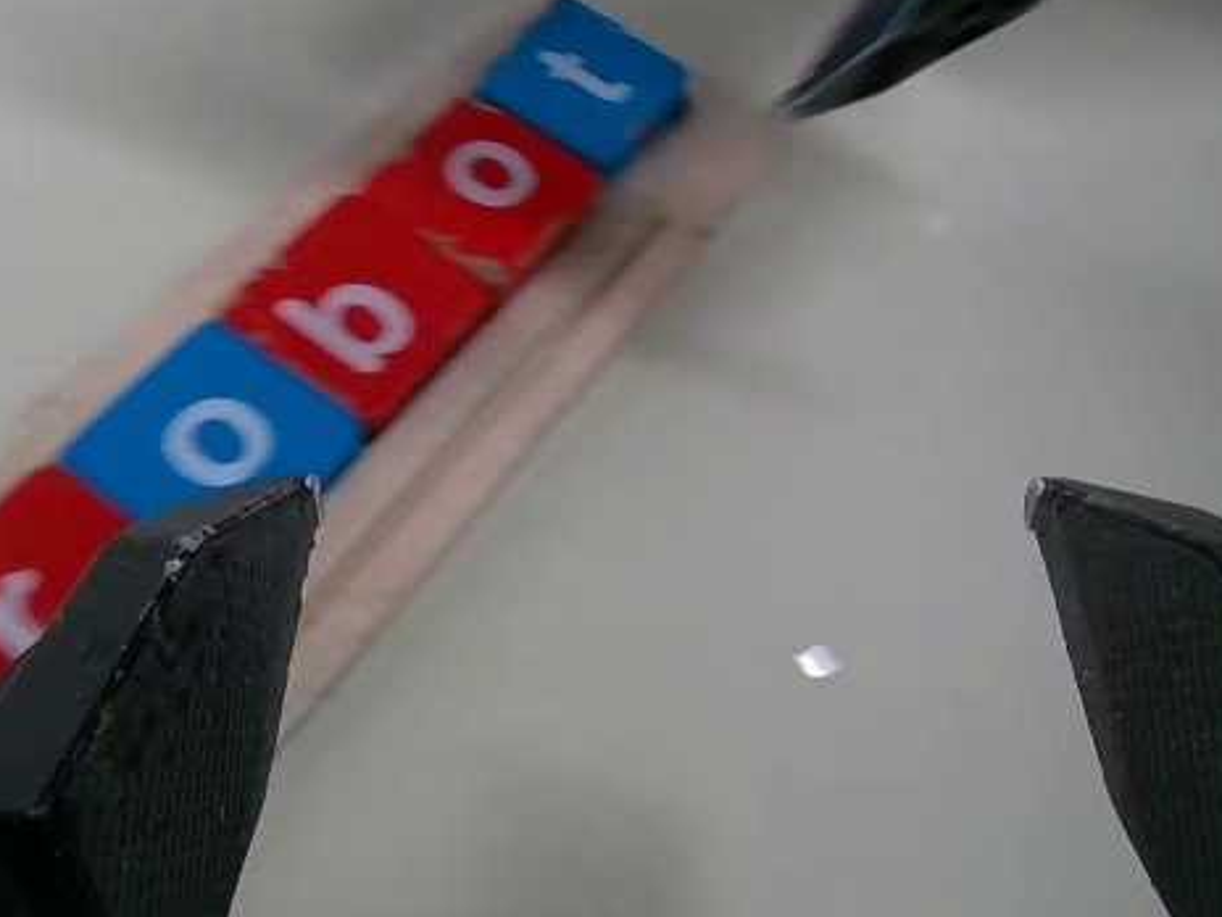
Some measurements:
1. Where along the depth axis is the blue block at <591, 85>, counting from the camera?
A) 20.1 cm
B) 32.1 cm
A
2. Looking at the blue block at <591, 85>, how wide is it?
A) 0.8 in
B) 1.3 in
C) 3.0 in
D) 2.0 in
B
